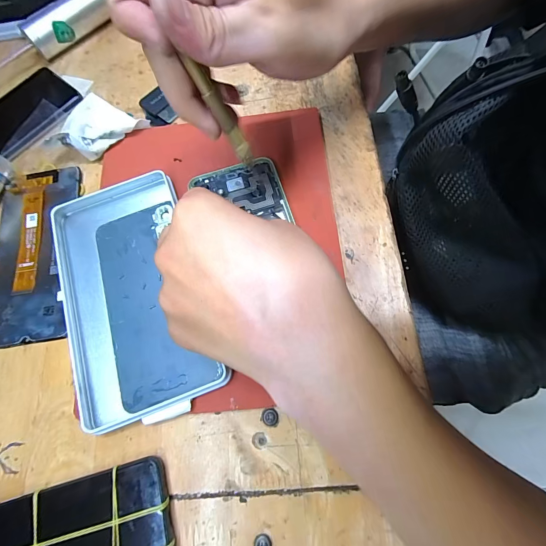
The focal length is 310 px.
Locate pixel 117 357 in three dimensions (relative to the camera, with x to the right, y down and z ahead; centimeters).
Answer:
(-11.2, 6.1, 22.4)

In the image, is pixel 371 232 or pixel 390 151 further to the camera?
pixel 390 151

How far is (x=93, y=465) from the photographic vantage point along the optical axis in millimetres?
210

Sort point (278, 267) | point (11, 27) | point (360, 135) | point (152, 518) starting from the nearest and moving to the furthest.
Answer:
point (278, 267) → point (152, 518) → point (360, 135) → point (11, 27)

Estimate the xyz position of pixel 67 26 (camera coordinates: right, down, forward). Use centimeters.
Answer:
(-21.8, -26.2, 33.1)

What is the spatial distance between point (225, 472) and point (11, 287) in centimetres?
22.2

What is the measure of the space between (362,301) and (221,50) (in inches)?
7.02

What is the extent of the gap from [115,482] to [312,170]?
0.268m

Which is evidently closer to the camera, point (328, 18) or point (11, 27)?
point (328, 18)

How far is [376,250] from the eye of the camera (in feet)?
0.797

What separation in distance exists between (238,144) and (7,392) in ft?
0.809

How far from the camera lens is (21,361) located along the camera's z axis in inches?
9.36

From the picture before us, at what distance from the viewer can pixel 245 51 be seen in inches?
6.01

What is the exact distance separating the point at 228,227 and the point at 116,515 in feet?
0.628

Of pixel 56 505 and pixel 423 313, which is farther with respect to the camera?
pixel 423 313

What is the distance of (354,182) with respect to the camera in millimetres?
264

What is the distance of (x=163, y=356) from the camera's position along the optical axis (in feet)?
0.719

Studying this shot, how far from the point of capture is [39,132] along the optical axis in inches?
12.06

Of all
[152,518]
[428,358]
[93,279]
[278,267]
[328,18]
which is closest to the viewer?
[278,267]

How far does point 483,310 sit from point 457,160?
5.79 inches

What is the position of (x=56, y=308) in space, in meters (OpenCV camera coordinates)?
(-0.170, 0.028, 0.245)

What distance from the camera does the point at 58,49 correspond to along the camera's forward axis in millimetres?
339

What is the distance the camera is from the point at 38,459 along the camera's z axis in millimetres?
213
